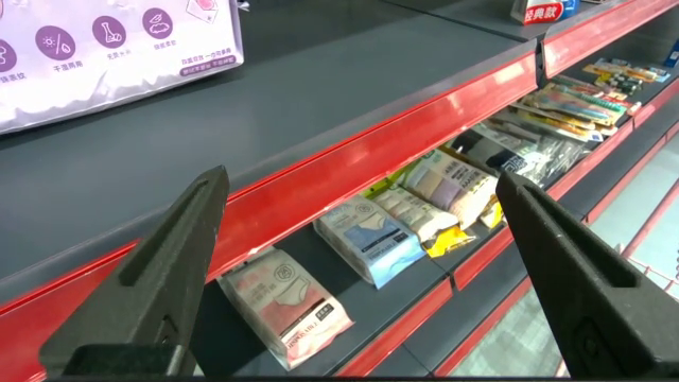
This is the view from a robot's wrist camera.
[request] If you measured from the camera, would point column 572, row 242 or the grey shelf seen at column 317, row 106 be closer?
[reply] Point column 572, row 242
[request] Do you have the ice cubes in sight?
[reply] No
